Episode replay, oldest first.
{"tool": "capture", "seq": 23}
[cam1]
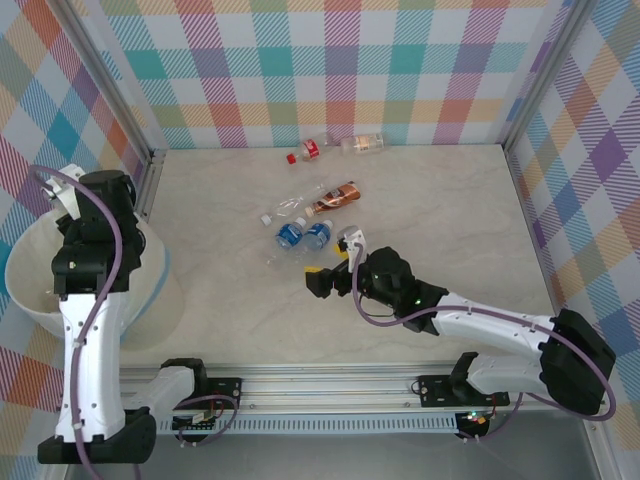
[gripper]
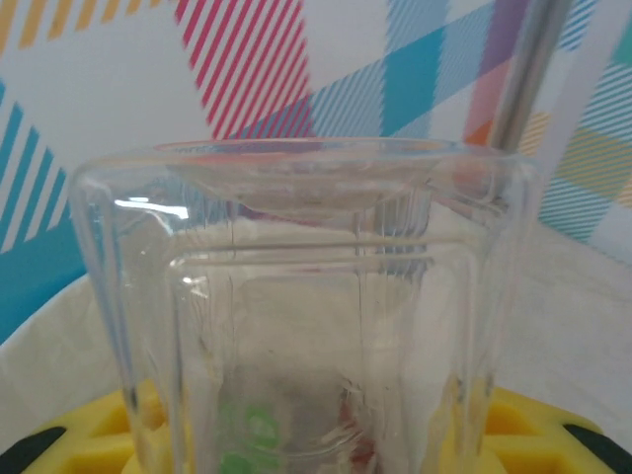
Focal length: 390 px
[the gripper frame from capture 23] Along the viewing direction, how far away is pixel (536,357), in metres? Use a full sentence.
From the look of it, pixel (536,357) is 0.484 m from the camera.
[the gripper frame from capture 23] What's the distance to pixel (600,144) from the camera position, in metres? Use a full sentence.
The depth of pixel (600,144) is 0.518 m.
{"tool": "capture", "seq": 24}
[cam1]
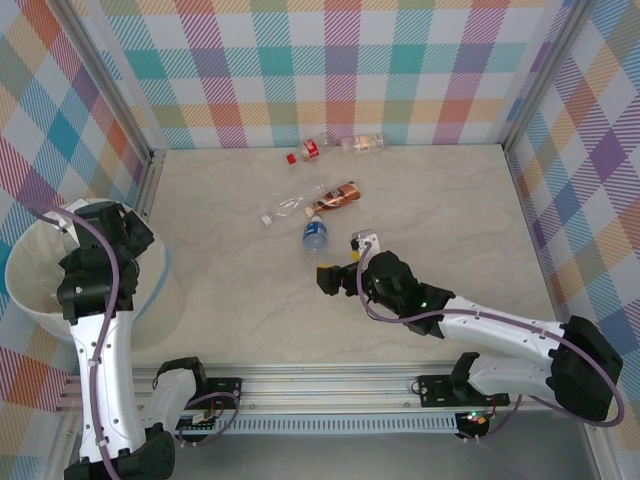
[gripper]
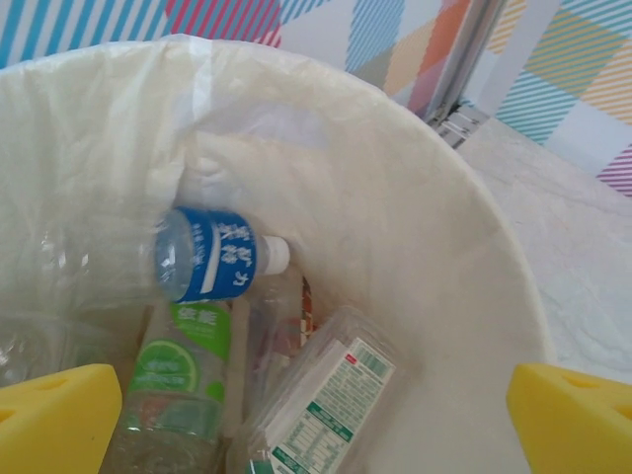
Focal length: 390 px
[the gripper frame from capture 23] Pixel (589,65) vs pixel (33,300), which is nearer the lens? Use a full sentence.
In the depth comparison of pixel (589,65) and pixel (33,300), the closer one is pixel (33,300).
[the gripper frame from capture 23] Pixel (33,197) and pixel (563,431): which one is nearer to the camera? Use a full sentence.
From the camera's viewpoint, the closer of pixel (33,197) and pixel (563,431) is pixel (563,431).
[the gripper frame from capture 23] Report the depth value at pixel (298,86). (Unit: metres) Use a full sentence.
Along the camera's viewing axis, pixel (298,86) is 0.284 m out.
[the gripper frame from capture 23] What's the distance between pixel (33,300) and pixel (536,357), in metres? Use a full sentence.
Pixel (33,300) and pixel (536,357) are 0.530 m apart.
